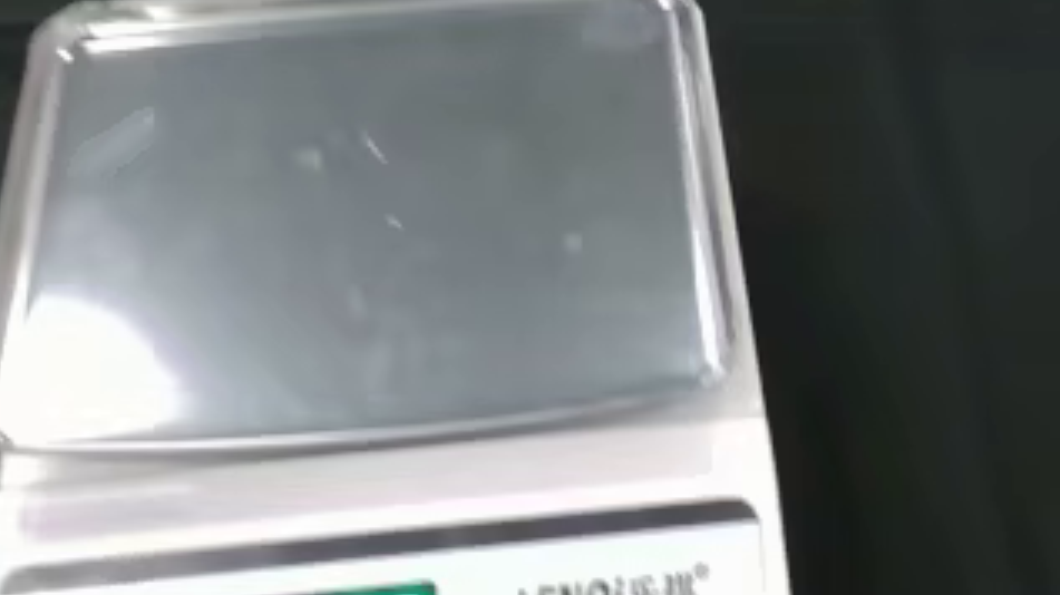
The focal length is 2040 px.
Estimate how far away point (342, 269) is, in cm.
51.1
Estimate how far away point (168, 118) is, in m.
0.550
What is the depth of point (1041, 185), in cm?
60.7
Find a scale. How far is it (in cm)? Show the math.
Location: (386, 516)
Endpoints: (3, 455), (758, 379)
Apparent size = √((758 - 3)² + (455 - 379)²) = 759 px
Actual size ≈ 18.0 cm
Depth = focal length · actual size / apparent size = 2040 · 18.0 / 759 = 48.4 cm
